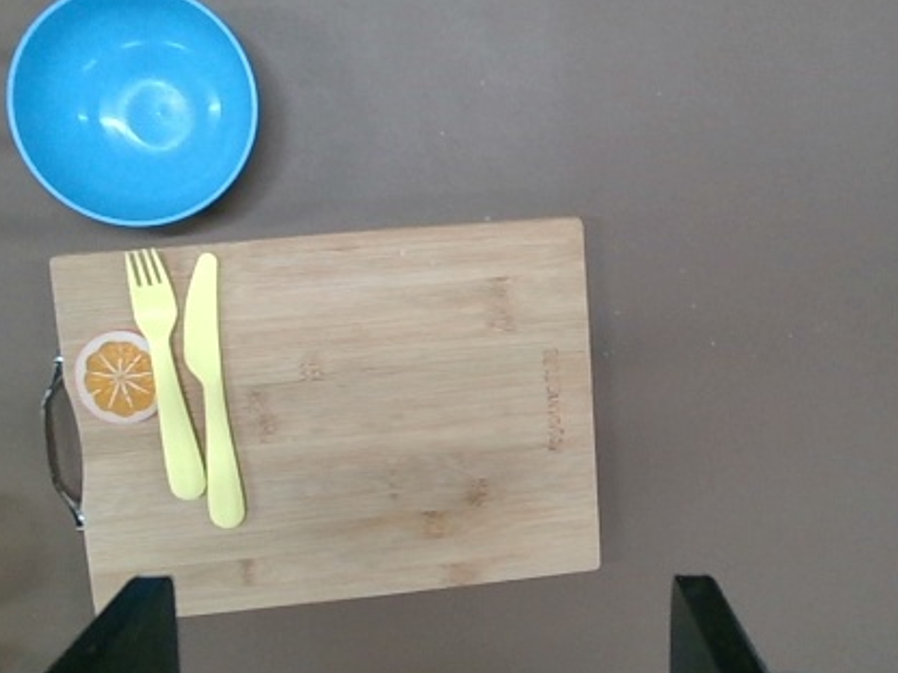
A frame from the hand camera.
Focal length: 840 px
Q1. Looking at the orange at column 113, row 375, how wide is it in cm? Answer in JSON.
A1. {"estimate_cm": 4.6}

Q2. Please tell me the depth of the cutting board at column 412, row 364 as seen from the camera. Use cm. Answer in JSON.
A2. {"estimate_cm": 53.3}

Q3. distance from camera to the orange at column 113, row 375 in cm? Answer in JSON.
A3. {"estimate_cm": 51.0}

